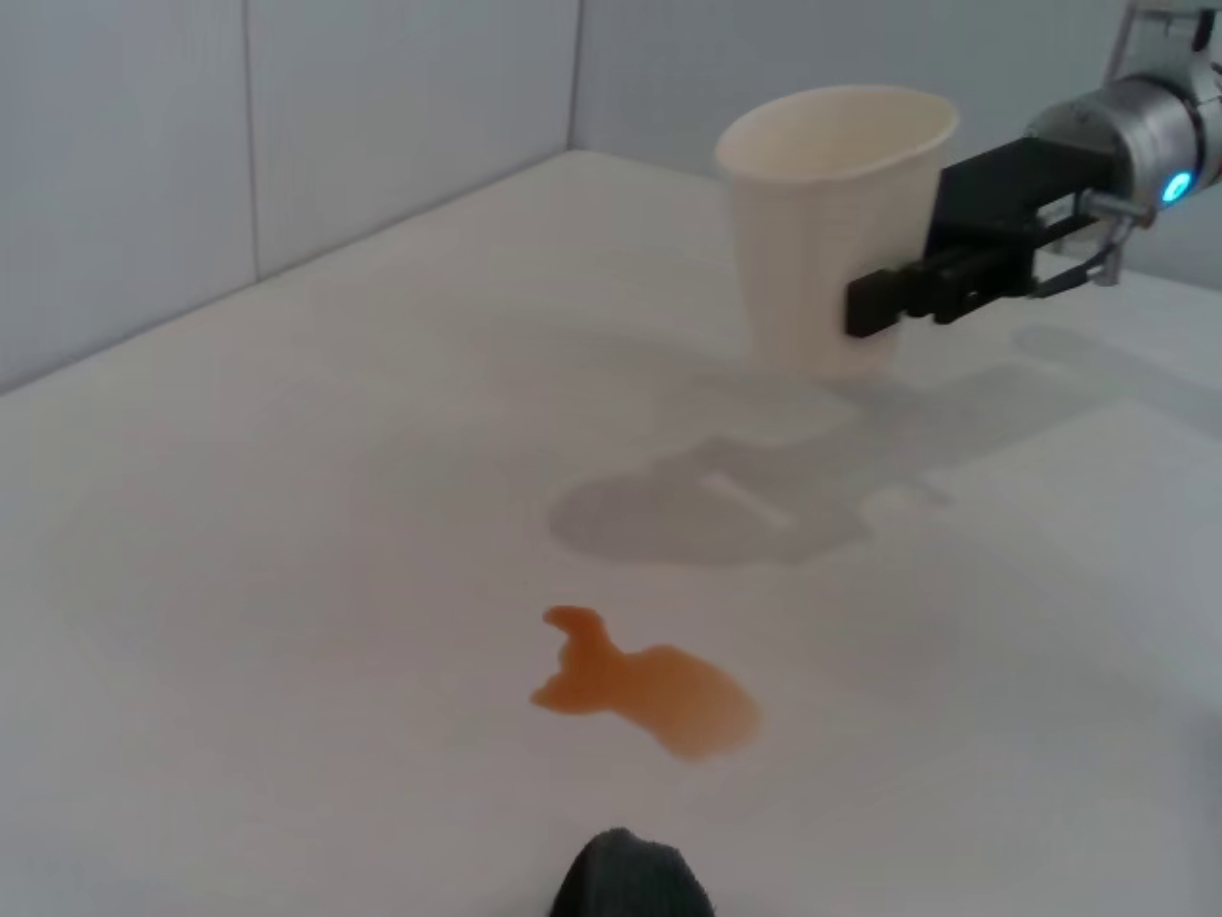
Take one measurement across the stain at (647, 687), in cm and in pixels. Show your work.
Physical size ≈ 7.2 cm
Opposite edges: (559, 655), (757, 727)
Size in the image = √((757 - 559)² + (727 - 655)²) = 211 px
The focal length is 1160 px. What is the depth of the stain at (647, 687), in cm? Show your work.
Depth = focal length × physical size / size in the image = 1160 × 7.2 / 211 = 39.6 cm
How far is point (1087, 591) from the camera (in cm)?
48.0
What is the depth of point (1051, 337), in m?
0.717
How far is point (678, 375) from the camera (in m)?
0.615
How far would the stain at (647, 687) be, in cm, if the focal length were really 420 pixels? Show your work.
Depth = focal length × physical size / size in the image = 420 × 7.2 / 211 = 14.3 cm
